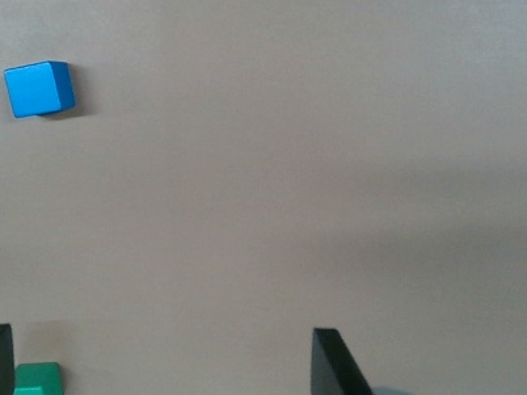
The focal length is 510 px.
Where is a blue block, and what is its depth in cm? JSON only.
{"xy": [38, 88], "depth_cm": 49.7}
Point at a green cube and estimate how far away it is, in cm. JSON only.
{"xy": [33, 393], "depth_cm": 55.6}
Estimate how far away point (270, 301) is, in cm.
57.4
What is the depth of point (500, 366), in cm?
57.4
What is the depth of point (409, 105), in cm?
52.8
